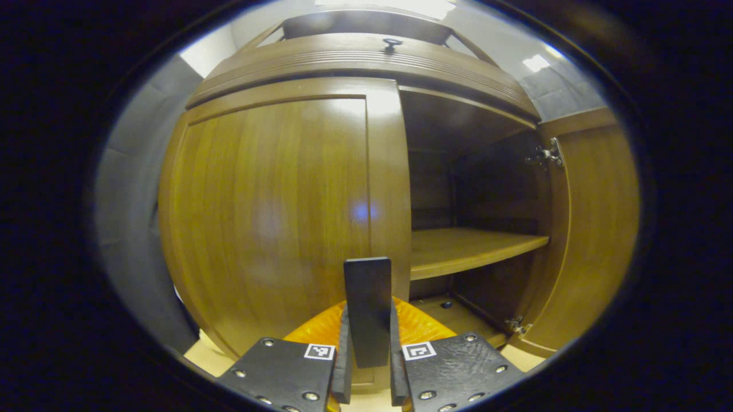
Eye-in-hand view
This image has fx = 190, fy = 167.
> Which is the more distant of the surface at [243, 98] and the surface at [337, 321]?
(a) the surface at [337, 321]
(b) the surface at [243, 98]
(b)
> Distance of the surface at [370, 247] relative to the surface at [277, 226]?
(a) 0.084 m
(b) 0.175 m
(a)
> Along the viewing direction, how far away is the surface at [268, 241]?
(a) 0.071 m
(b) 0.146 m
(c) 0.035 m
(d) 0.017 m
(b)
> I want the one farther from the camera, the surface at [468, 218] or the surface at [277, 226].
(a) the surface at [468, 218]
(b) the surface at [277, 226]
(a)
